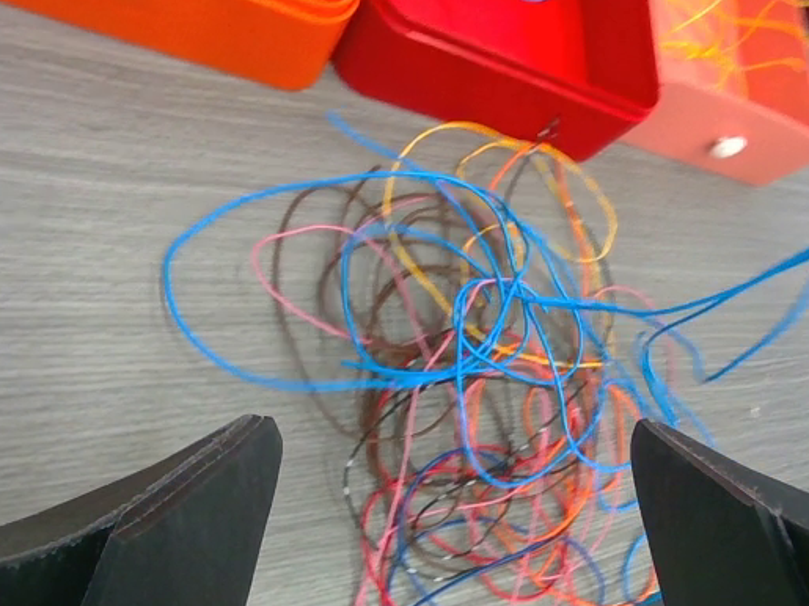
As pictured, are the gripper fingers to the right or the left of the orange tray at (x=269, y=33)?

right

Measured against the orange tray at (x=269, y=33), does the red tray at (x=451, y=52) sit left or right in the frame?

right

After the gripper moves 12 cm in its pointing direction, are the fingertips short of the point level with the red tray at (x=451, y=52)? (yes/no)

Yes

